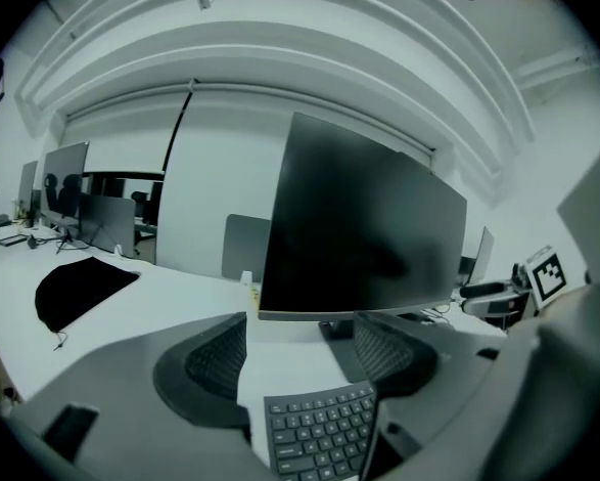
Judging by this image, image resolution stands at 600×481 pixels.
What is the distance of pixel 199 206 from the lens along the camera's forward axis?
73.9 cm

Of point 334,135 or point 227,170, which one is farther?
point 227,170

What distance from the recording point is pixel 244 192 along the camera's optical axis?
2.529 ft

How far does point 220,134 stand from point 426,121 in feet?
4.12

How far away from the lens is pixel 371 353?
7.1 centimetres

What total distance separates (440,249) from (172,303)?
2.343 feet

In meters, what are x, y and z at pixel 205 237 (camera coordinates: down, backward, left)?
(-0.012, -0.767, 0.508)

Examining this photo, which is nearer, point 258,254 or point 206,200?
point 258,254

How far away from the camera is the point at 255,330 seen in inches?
13.40

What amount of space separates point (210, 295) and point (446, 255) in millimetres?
690

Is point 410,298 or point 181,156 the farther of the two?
point 181,156

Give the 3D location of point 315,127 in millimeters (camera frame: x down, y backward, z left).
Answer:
(-175, -206, -23)

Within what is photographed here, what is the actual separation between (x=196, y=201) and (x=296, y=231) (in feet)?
2.55

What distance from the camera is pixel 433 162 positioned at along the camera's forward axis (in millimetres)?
910

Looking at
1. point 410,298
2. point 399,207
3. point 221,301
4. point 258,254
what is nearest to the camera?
point 399,207

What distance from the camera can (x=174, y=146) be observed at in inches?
25.99

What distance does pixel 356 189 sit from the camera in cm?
23.2

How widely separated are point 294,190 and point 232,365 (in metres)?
0.20

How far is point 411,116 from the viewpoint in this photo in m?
0.67

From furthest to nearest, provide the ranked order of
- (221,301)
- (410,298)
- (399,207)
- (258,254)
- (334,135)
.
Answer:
(258,254) > (221,301) > (410,298) > (399,207) > (334,135)

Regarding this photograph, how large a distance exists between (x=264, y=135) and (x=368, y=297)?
0.89 meters

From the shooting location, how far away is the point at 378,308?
10.74 inches

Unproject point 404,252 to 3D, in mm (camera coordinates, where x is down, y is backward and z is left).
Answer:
(24, -271, -206)
